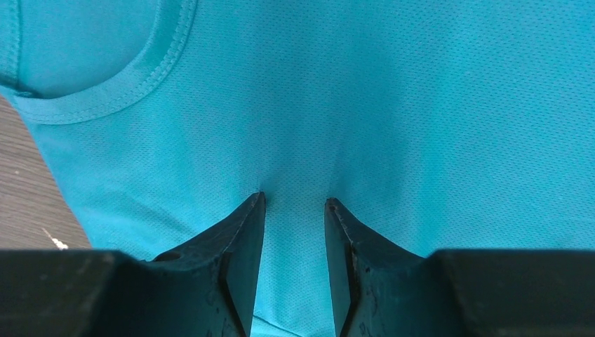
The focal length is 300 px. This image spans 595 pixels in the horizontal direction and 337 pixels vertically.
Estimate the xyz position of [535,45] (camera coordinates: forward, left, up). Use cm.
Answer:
(11.0, -8.7, 4.5)

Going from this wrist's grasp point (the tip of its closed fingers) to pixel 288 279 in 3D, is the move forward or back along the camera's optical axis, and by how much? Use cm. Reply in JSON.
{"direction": "forward", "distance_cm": 2.1}

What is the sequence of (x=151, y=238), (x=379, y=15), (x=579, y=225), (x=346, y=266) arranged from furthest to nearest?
(x=151, y=238), (x=579, y=225), (x=379, y=15), (x=346, y=266)

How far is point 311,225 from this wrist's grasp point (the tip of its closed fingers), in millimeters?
16

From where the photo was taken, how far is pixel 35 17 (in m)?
0.135

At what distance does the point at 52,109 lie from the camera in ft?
0.497

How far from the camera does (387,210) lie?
14.7cm

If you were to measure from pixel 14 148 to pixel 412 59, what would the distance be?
216 millimetres

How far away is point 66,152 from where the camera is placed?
16.1cm

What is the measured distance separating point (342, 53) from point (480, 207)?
0.094 meters

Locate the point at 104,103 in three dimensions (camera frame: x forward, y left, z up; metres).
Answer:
(0.147, 0.095, 0.032)

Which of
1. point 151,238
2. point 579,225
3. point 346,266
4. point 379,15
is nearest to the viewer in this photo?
point 346,266

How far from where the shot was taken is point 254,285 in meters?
0.118

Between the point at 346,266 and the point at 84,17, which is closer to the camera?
the point at 346,266

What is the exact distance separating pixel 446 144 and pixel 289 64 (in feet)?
0.247

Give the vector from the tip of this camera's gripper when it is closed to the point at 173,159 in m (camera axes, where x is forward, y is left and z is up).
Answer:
(0.004, 0.061, 0.022)

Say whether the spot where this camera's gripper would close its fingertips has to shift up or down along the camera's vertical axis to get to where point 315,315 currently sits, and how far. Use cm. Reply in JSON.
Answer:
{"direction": "down", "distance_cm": 6.8}

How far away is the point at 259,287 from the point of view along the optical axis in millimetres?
176

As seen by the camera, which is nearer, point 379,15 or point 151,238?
point 379,15

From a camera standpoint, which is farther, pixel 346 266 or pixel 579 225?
pixel 579 225

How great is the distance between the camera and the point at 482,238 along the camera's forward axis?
0.145 metres

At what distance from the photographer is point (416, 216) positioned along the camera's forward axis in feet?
0.479

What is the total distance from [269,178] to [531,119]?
0.115 m

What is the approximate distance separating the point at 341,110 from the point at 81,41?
12.2cm

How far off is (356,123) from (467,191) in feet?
0.196

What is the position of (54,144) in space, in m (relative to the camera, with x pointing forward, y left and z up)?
(0.160, 0.131, 0.013)

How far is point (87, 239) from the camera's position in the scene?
194mm
